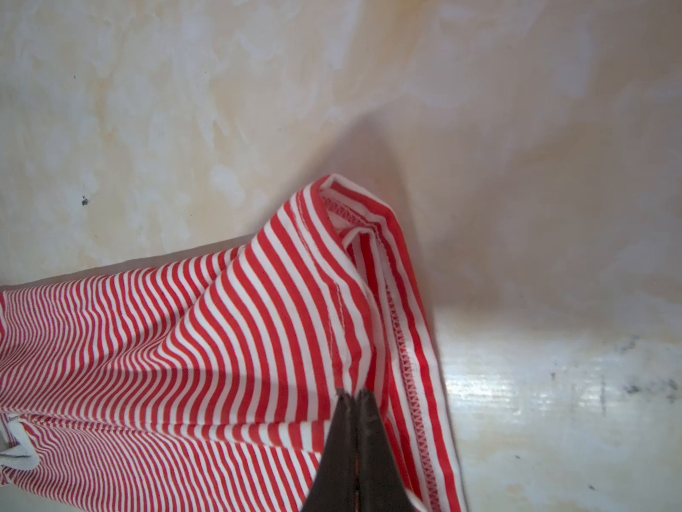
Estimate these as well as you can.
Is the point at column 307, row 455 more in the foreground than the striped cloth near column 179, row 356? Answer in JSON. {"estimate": true}
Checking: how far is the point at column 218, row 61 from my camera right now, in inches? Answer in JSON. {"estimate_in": 5.7}
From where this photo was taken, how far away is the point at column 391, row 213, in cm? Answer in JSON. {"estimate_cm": 11.6}
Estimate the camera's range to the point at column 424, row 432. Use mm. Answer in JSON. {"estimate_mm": 126}
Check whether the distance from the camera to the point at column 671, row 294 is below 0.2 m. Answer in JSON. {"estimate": true}
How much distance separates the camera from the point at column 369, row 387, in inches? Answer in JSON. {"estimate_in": 4.4}
